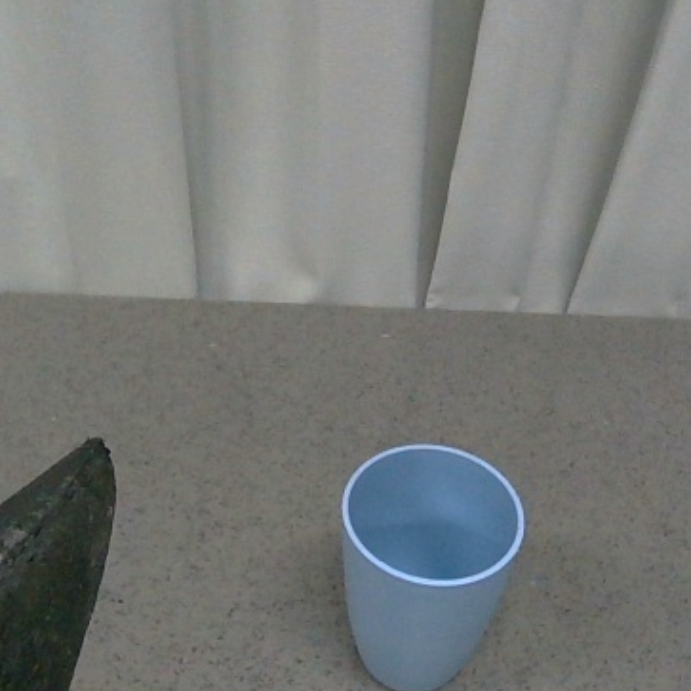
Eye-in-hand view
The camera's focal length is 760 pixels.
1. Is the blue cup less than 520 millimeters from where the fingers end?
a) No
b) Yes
b
